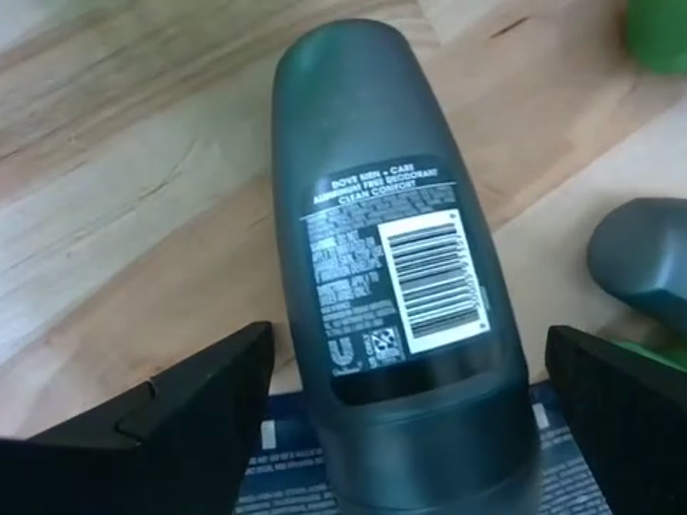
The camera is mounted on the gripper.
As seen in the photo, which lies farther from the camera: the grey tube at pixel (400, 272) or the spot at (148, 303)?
spot at (148, 303)
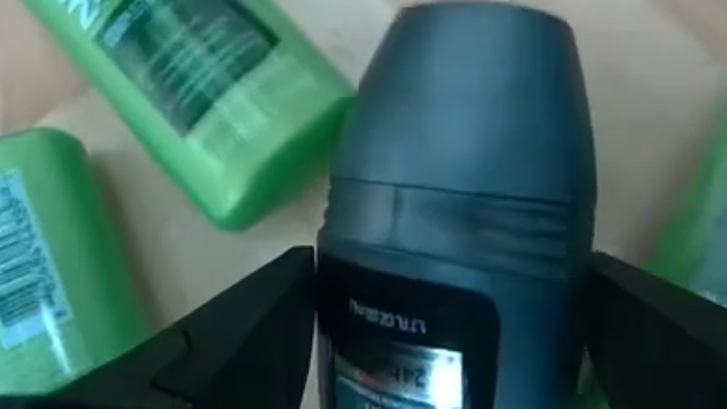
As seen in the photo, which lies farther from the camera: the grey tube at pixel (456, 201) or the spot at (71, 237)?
spot at (71, 237)
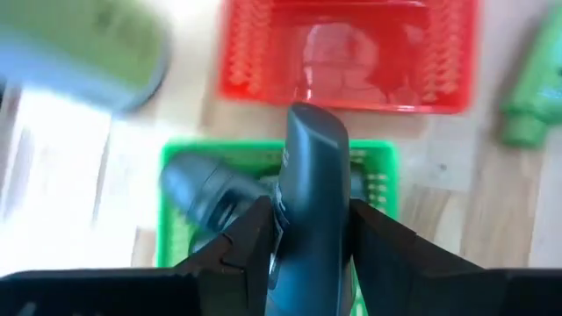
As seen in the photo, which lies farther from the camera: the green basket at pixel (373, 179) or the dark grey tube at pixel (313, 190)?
green basket
